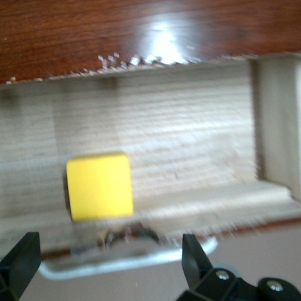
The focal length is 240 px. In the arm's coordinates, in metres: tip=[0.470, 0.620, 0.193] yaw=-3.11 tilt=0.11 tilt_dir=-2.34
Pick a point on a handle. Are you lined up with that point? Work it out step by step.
Handle: pixel (134, 263)
Where the gripper would land: (112, 223)
Gap right in the image ~ 0.020 m
Gap up in the image ~ -0.044 m
Image right, in the arm's axes = (cos(yaw), sin(yaw)) = (cos(-3.11), sin(-3.11)) = (-1.000, -0.032)
Image up, in the arm's axes = (-sin(yaw), cos(yaw)) = (0.032, -1.000)
Move = gap right * image right + gap up * image up = 0.020 * (-1.000, -0.032) + (-0.044) * (0.032, -1.000) = (-0.021, 0.043) m
New position = tip + move = (0.470, 0.620) + (-0.021, 0.043) = (0.449, 0.663) m
Distance to move = sqrt((-0.021)**2 + 0.043**2) = 0.048 m
Lined up (within 0.02 m)? 0.048 >= 0.02, so no
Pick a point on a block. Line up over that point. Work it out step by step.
Block: pixel (99, 186)
Where the gripper would land: (112, 223)
Gap right in the image ~ -0.009 m
Gap up in the image ~ 0.031 m
Image right, in the arm's axes = (cos(yaw), sin(yaw)) = (cos(-3.11), sin(-3.11)) = (-1.000, -0.032)
Image up, in the arm's axes = (-sin(yaw), cos(yaw)) = (0.032, -1.000)
Move = gap right * image right + gap up * image up = -0.009 * (-1.000, -0.032) + 0.031 * (0.032, -1.000) = (0.010, -0.031) m
New position = tip + move = (0.470, 0.620) + (0.010, -0.031) = (0.480, 0.589) m
Distance to move = sqrt(0.010**2 + (-0.031)**2) = 0.033 m
Lined up before the move (within 0.02 m)? 0.033 >= 0.02, so no
